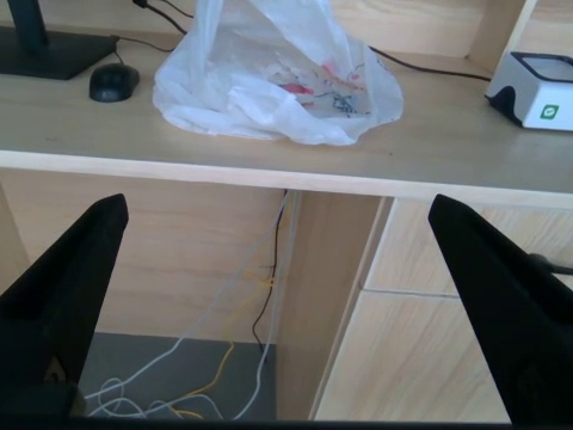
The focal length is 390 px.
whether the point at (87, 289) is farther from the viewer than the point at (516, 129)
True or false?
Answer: false
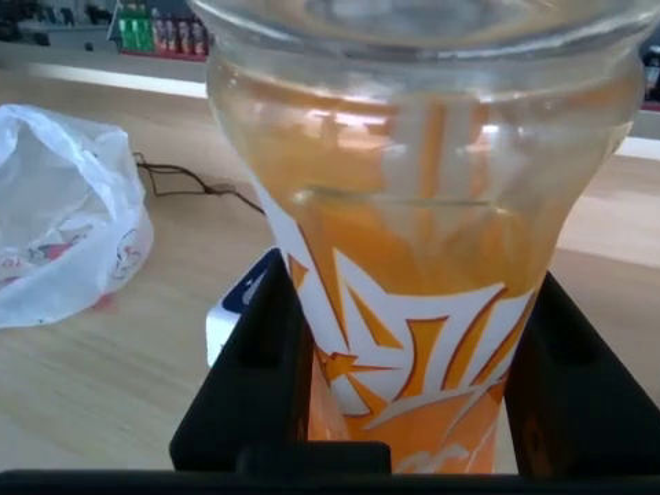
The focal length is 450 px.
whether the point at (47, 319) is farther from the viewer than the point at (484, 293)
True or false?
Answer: true
